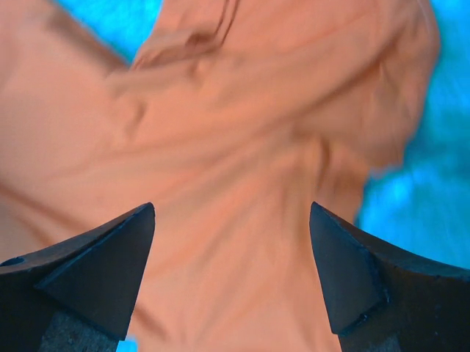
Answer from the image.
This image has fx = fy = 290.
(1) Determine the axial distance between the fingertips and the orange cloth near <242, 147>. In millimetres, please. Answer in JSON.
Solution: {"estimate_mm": 83}
